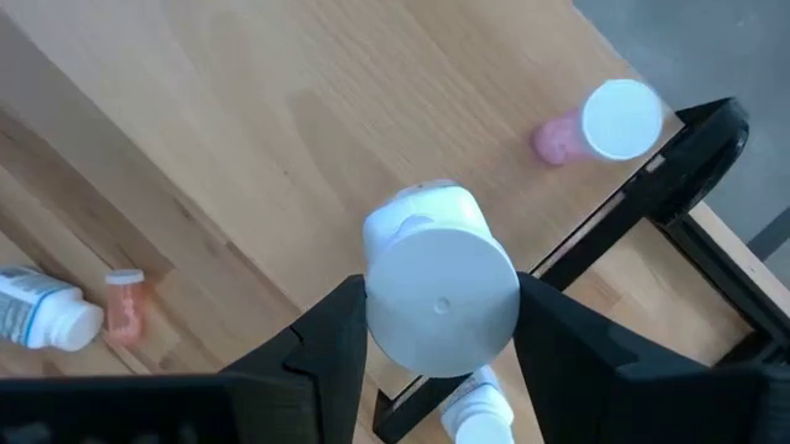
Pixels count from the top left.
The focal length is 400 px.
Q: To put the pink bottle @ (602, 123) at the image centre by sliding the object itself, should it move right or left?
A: left
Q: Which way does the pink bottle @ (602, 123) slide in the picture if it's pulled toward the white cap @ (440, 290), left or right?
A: left
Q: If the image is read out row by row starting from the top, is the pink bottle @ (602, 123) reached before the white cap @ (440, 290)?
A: yes
